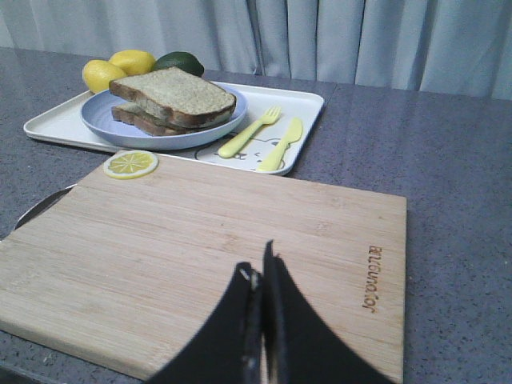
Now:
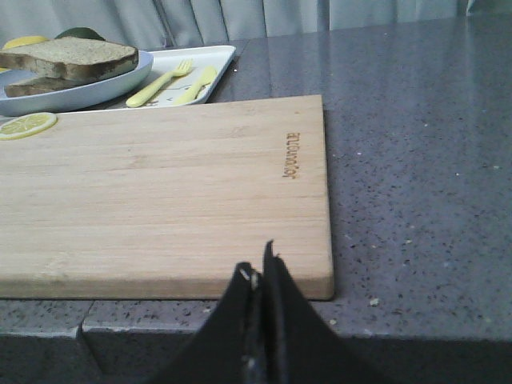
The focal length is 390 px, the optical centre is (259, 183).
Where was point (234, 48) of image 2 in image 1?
[322, 100]
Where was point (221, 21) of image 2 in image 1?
[313, 60]
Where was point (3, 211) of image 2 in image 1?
[116, 275]
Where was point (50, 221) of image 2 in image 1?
[155, 299]
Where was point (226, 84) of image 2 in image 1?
[311, 145]
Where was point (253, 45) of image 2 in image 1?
[340, 93]
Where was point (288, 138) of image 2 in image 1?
[370, 252]
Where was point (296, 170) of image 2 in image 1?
[375, 300]
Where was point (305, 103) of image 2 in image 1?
[389, 205]
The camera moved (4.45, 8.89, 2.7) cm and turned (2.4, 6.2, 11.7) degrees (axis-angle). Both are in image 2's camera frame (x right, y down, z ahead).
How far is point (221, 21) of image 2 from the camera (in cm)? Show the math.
Same point in image 1: (313, 60)
Lens distortion: small
With the camera's turn undone = (313, 60) rotated by (-2.4, -6.2, -11.7) degrees = (246, 74)
Disparity in y = 74 − 21 = 53 px
Pixels from centre = 74 − 183 = -109 px
Depth = (focal length × move down − pixels from centre × move ahead) ÷ disparity = (390 × 8.89 − (-109) × 2.7) ÷ 53 = (3467.1 − (-294.3)) ÷ 53 = 3761.4 ÷ 53 = 71.0 cm
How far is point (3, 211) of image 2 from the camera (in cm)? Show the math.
Same point in image 1: (116, 275)
Lens distortion: small
With the camera's turn undone = (116, 275) rotated by (-2.4, -6.2, -11.7) degrees = (89, 330)
Disparity in y = 330 − 211 = 119 px
Pixels from centre = 330 − 183 = 147 px
Depth = (focal length × move down − pixels from centre × move ahead) ÷ disparity = (390 × 8.89 − 147 × 2.7) ÷ 119 = (3467.1 − 396.9) ÷ 119 = 3070.2 ÷ 119 = 25.8 cm
